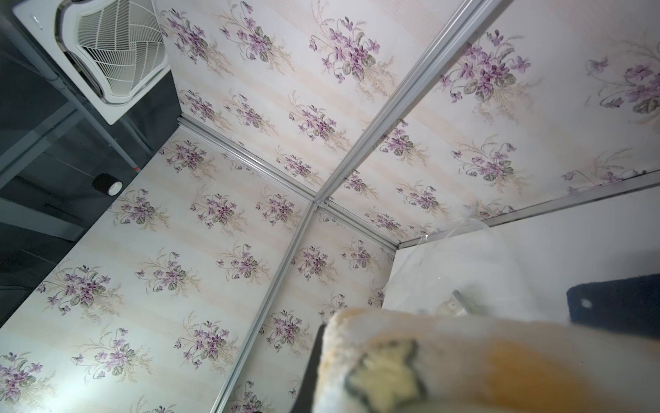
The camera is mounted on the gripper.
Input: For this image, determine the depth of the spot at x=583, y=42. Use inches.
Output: approx. 12.0 inches
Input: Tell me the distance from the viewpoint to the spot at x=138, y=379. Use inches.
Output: approx. 24.5 inches
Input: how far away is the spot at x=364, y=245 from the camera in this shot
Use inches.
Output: approx. 38.3 inches
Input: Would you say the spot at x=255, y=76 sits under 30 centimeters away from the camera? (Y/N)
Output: N
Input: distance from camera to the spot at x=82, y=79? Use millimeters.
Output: approx. 1568 millimeters
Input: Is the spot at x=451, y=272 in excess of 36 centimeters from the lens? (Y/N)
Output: Y
